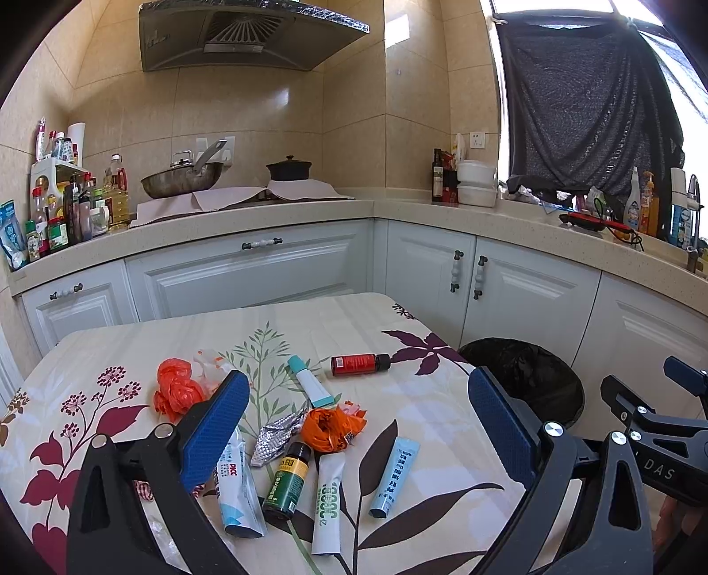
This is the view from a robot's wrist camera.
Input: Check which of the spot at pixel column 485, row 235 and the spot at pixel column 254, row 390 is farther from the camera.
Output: The spot at pixel column 485, row 235, it's more distant.
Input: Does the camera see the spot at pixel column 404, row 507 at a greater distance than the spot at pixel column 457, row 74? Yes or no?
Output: no
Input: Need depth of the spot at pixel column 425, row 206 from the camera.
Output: Roughly 726 mm from the viewpoint.
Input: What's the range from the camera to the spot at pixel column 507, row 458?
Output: Around 69 mm.
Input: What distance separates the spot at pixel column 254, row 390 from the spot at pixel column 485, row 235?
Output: Looks like 591 mm.
